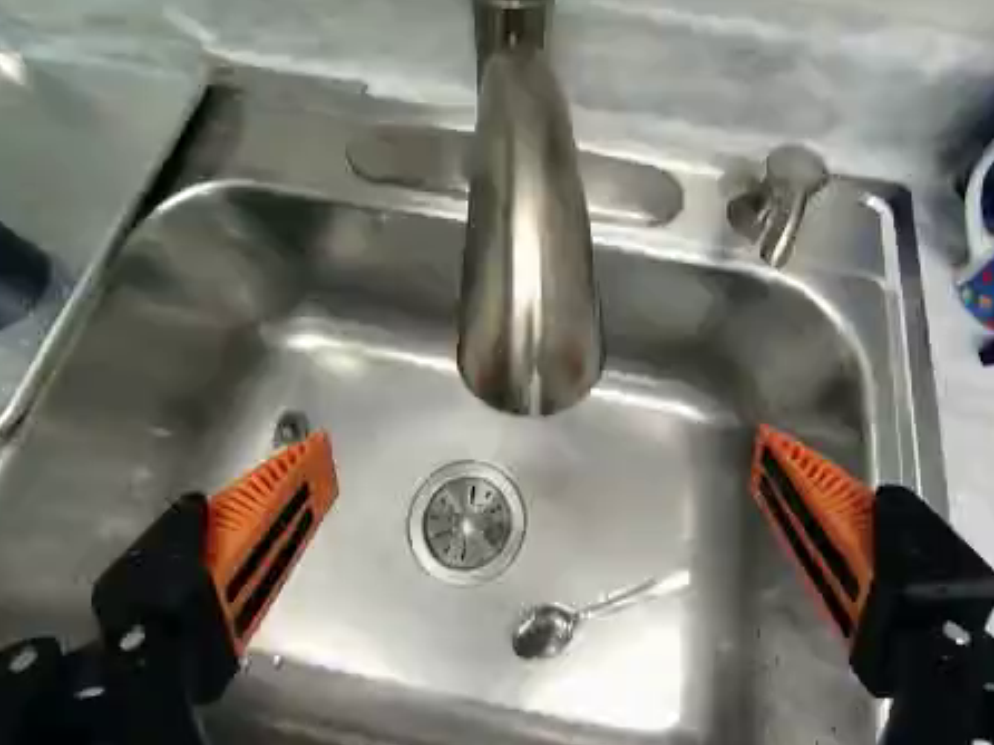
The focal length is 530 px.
Which is closer to where the photo was taken from, the faucet at pixel <531, 326> or the round drain at pixel <466, 509>?
Answer: the faucet
Jaw opening for the round drain at pixel <466, 509>?
Answer: approx. 110 mm
Straight-line distance, the round drain at pixel <466, 509> to the faucet at pixel <531, 326>?
Answer: approx. 408 mm
